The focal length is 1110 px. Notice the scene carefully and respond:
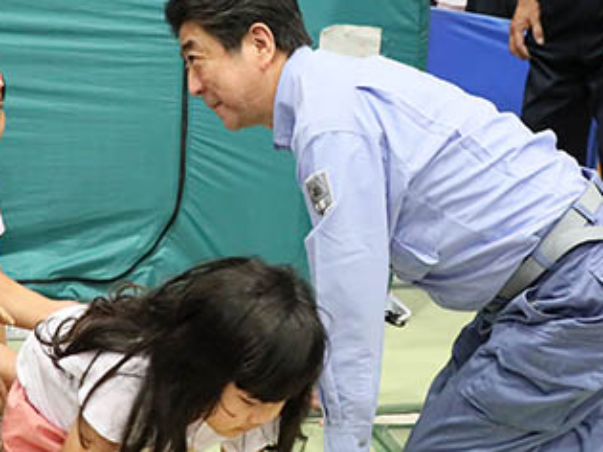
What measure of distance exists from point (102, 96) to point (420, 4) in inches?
37.2

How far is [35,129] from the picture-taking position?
9.18 feet

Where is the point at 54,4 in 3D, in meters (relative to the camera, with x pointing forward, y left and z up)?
(2.77, 0.63, 0.56)

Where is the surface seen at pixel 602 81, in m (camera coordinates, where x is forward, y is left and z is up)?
(2.73, -0.70, 0.35)

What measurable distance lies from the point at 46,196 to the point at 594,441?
4.85 feet

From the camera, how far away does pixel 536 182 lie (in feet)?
6.31

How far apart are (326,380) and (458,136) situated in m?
0.45

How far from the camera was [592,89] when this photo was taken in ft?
9.12

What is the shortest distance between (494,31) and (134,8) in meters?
1.35

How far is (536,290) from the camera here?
195 cm

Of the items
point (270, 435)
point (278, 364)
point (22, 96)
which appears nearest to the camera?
point (278, 364)

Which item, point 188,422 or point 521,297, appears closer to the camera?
point 188,422

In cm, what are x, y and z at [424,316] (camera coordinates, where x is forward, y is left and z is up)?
(309, -32, -24)

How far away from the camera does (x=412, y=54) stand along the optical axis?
3.17m

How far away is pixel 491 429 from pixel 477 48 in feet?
6.74

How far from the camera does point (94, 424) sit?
146 centimetres

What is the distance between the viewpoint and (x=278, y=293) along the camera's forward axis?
4.56ft

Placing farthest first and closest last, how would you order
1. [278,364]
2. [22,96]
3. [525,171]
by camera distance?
[22,96] → [525,171] → [278,364]

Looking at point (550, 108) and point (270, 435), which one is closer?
point (270, 435)

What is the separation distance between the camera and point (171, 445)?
1.45 metres

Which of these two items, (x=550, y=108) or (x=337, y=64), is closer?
(x=337, y=64)

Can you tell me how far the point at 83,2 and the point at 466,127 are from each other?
130 cm

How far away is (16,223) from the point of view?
2838mm
